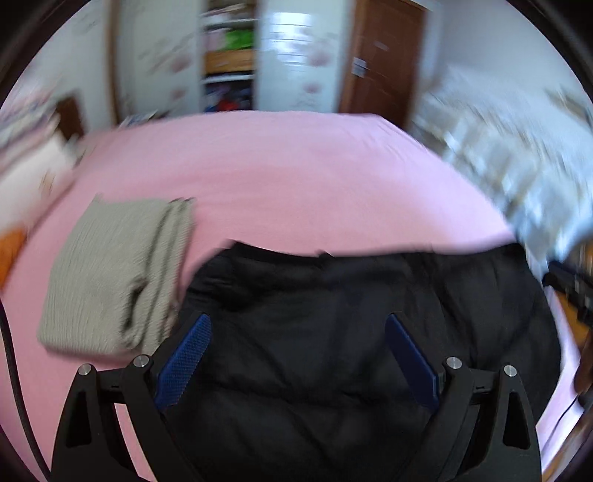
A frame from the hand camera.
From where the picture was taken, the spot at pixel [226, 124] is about 82.0 centimeters away.
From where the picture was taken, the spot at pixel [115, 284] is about 20.4 centimeters away.
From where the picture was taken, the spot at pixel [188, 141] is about 67.6 centimeters away.
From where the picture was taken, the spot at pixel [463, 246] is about 35.5 centimeters away.
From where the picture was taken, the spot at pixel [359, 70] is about 171.1 centimeters away.
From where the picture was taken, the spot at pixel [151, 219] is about 29.6 centimeters away.
